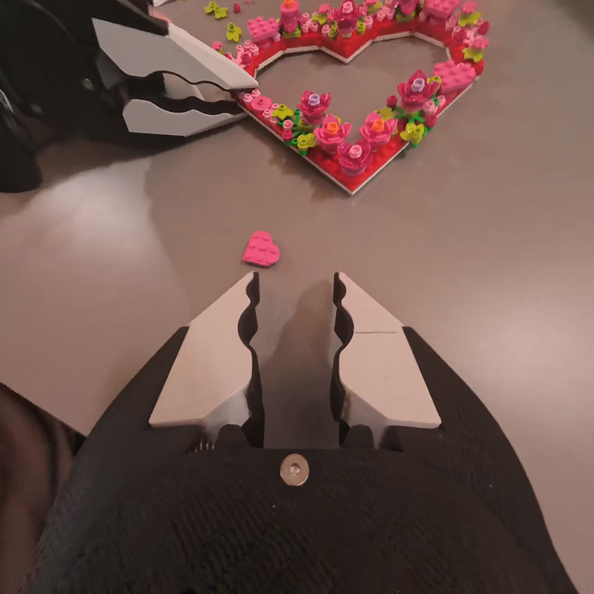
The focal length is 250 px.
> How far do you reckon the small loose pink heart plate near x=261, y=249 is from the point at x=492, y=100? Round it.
Approx. 20 cm.
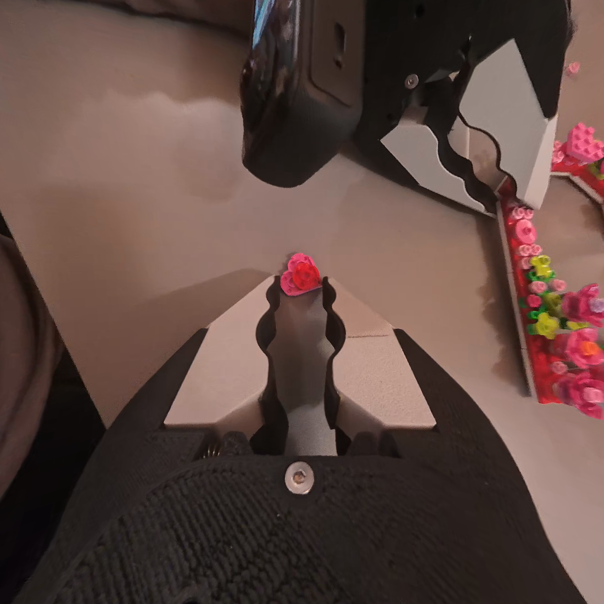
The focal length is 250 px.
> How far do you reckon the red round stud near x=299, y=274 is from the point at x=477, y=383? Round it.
Approx. 13 cm.
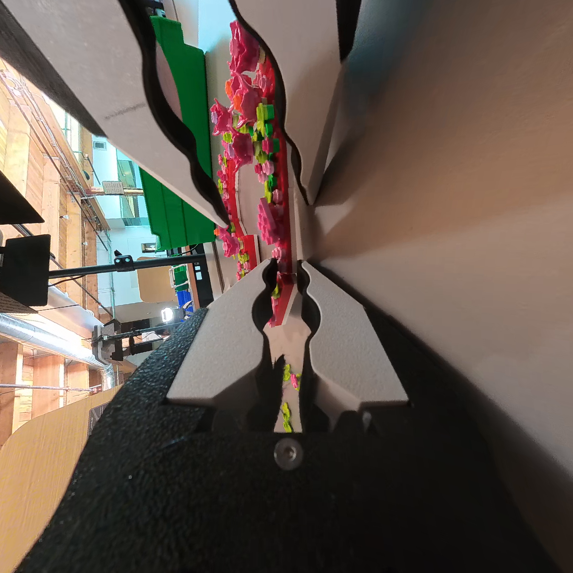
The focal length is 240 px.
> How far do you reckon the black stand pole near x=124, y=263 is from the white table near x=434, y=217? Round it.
Approx. 66 cm.
